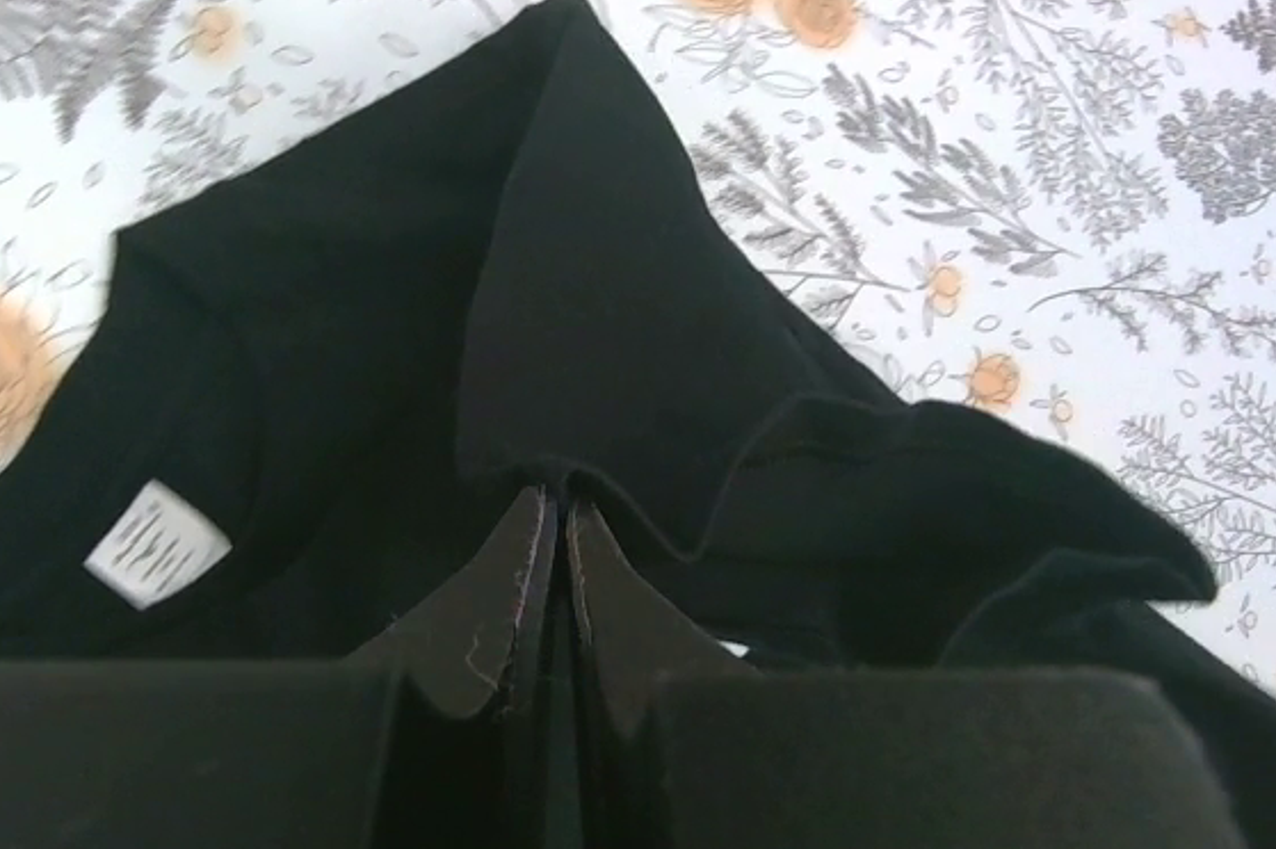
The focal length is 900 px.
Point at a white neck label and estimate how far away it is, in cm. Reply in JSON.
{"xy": [163, 546], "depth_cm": 25.2}
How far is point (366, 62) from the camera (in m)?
0.273
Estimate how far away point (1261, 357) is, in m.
0.338
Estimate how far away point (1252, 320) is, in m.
0.338
